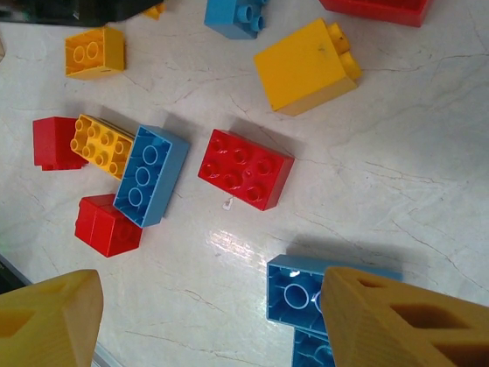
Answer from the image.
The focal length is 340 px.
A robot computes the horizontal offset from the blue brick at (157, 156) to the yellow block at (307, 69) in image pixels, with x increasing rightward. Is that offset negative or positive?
positive

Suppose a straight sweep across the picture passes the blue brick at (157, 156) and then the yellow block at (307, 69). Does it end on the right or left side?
right

